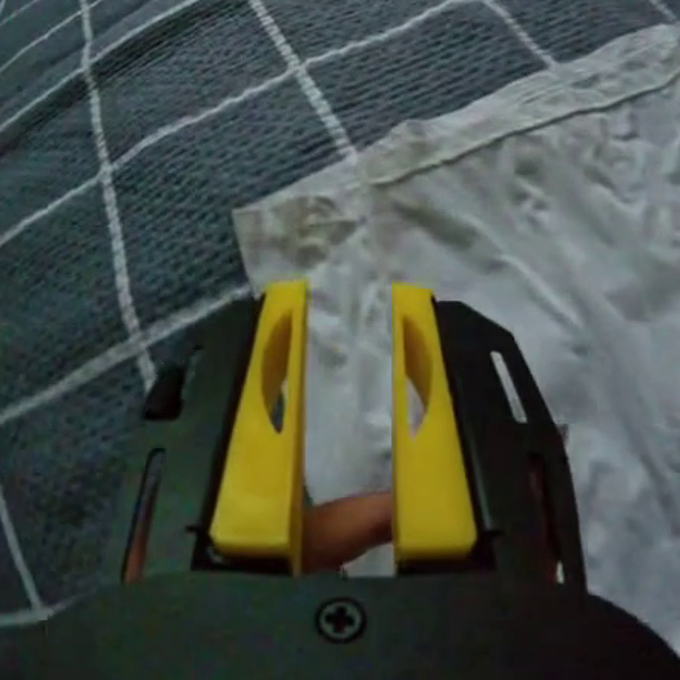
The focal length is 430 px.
<question>What depth would a depth sensor at the camera report for pixel 341,413?
(A) 275 mm
(B) 133 mm</question>
<answer>A</answer>
<question>So how far is pixel 341,413 from pixel 656,287?
(A) 513 mm
(B) 2347 mm
(C) 240 mm
(D) 1097 mm</question>
<answer>C</answer>
<question>Pixel 646,505 is how far from pixel 97,240?
(A) 469 mm
(B) 271 mm</question>
<answer>A</answer>
<question>So how far away from us is pixel 97,240 in this picture?
(A) 632 mm
(B) 338 mm</question>
<answer>B</answer>
<question>From the camera's viewpoint, is pixel 646,505 closer in than pixel 128,188?
(A) No
(B) Yes</question>
<answer>B</answer>
<question>Work out how far pixel 382,246 is from the camera's viewpoint.
(A) 206 mm
(B) 292 mm
(C) 586 mm
(D) 414 mm</question>
<answer>B</answer>
